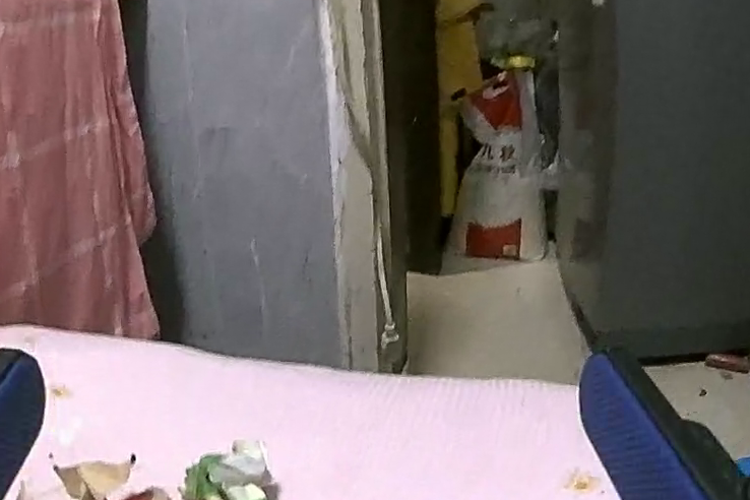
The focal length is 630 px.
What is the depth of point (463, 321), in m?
1.326
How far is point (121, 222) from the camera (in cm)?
63.8
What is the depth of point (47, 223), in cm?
53.0
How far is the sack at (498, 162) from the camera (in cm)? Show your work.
True size ≈ 47.0 cm
Opposite edges: (498, 75), (498, 258)
Size in pixels = 258 − 75 = 183 px
Distance = focal length × true size / size in pixels = 630 × 47.0 / 183 = 161.8 cm
